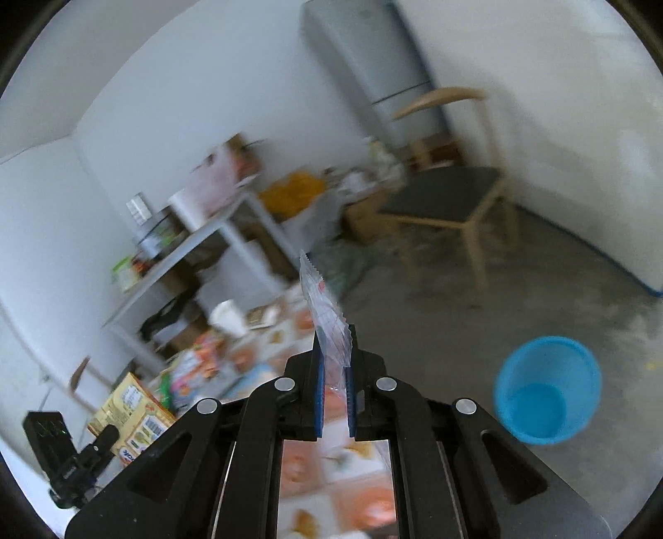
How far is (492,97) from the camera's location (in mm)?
800

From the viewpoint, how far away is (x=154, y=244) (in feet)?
3.373

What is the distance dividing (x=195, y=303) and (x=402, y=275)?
1.279 metres

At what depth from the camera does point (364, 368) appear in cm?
8.7

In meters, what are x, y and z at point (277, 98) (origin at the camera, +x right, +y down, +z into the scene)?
(-0.492, -1.426, 1.702)

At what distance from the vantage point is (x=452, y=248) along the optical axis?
3.766 feet

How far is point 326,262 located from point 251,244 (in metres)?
0.568

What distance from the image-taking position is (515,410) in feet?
1.517

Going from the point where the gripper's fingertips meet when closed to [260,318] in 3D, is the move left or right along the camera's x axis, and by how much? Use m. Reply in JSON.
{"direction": "left", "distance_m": 0.184}

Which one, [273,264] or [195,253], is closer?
[273,264]

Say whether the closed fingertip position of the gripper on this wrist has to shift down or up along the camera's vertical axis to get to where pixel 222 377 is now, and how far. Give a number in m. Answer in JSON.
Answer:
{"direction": "down", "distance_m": 0.183}

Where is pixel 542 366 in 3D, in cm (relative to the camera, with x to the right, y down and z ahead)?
(52.6, 24.1, 46.4)

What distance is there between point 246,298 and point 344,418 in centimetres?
143.1

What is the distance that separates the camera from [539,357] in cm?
45.6

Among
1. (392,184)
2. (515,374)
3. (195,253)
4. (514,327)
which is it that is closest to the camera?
(515,374)

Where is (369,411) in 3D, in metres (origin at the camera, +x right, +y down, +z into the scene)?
(0.009, 0.042, 0.068)

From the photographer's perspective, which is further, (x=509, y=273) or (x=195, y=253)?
(x=195, y=253)

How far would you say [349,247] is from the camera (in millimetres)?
1386

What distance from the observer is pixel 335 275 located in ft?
4.295

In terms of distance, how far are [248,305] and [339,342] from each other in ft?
5.346

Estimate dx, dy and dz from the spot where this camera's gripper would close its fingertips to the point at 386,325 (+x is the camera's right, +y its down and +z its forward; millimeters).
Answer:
(198, 180, 884)

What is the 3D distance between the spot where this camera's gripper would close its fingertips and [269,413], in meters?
0.069

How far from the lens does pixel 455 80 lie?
96.1cm

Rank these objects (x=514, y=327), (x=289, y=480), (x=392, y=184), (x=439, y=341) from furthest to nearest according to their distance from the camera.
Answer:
(x=392, y=184), (x=439, y=341), (x=514, y=327), (x=289, y=480)

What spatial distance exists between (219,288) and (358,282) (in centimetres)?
88.6

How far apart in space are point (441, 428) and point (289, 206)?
182.3 centimetres

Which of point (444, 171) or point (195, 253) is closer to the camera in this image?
point (444, 171)
